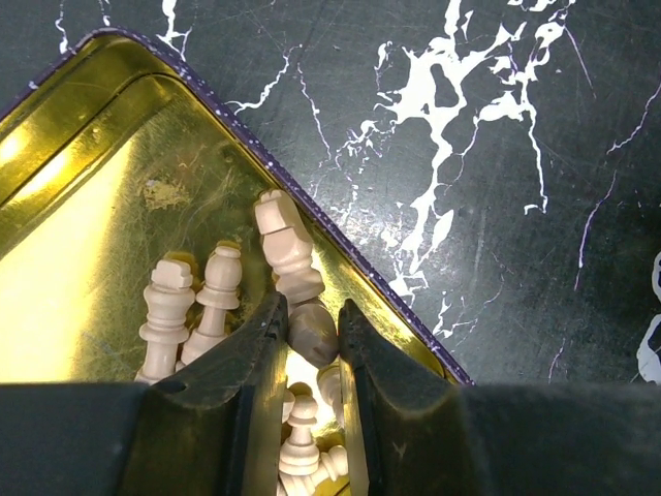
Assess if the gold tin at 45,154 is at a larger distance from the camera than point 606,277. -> No
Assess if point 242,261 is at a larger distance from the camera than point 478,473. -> Yes
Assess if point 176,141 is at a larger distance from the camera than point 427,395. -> Yes
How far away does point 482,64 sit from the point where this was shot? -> Approx. 7.0 inches
